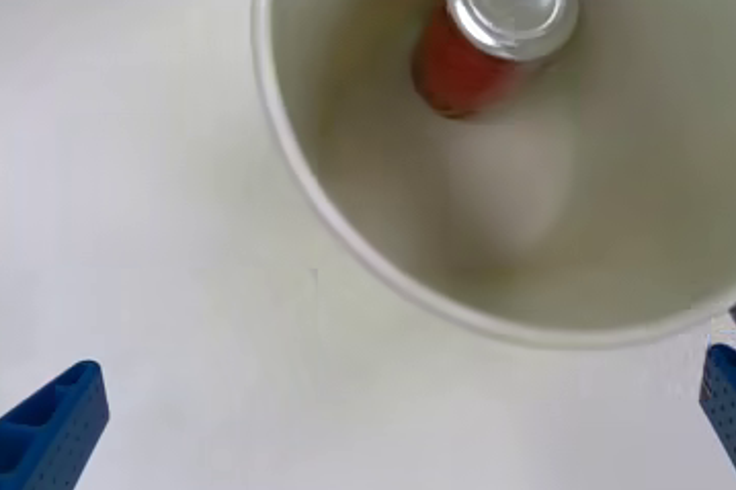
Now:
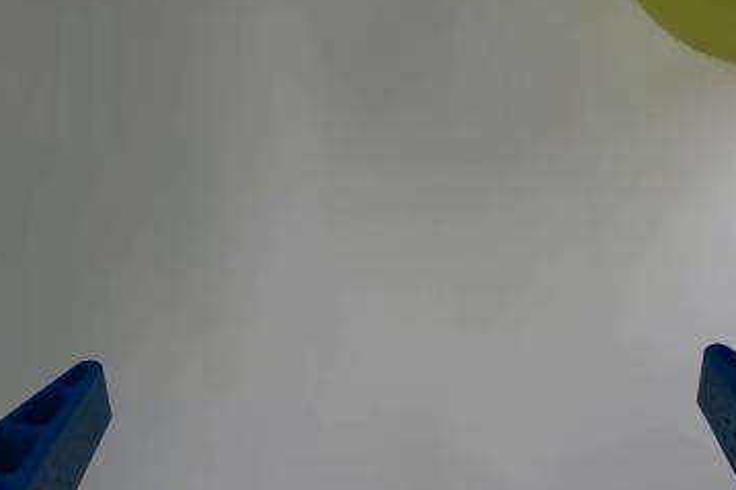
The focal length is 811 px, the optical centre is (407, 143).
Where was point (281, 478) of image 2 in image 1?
out of view
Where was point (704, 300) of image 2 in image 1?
out of view
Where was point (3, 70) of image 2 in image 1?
out of view
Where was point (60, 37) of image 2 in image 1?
out of view
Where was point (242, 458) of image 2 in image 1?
out of view
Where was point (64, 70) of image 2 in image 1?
out of view
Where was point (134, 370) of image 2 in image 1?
out of view
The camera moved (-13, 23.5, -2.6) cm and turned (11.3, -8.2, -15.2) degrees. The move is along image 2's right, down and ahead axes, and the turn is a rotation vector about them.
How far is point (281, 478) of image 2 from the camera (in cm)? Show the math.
Match in image 1: out of view, so can't triangulate
Depth ≈ 35.3 cm
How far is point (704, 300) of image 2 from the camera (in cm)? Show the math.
Match in image 1: out of view, so can't triangulate
Depth ≈ 40.6 cm
